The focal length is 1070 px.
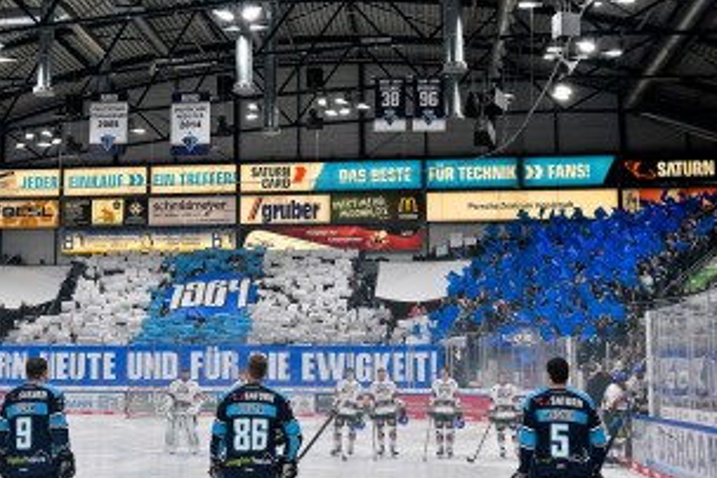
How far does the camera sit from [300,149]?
42.9 m

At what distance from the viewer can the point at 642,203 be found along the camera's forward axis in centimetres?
3787

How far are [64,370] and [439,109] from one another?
14.4 meters

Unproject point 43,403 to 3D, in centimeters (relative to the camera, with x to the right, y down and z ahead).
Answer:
(-253, 133, 844)

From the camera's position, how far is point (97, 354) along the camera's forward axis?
3186 centimetres

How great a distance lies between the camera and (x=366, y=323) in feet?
125

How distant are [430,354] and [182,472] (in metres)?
14.0

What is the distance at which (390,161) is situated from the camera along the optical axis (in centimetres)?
4224

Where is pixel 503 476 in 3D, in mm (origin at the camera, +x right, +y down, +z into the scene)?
(2292, 3812, 17629)

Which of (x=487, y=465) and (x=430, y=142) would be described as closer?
(x=487, y=465)

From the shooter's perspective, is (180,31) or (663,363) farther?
(180,31)

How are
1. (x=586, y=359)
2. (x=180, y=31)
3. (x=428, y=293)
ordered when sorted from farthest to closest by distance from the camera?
(x=428, y=293)
(x=180, y=31)
(x=586, y=359)

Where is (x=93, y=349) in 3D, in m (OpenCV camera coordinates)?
(-8.04, 3.37, 31.93)

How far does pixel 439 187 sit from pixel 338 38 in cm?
820

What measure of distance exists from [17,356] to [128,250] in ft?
39.4

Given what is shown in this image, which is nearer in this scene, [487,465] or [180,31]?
[487,465]

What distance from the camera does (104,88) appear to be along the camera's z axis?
31.8 metres

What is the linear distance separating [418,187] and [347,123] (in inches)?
155

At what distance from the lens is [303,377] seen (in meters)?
31.0

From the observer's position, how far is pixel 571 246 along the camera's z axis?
111 ft

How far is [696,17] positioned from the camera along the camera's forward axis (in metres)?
28.4

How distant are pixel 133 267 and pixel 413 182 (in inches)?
463

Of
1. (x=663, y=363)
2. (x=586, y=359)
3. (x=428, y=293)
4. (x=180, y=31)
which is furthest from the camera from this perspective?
(x=428, y=293)
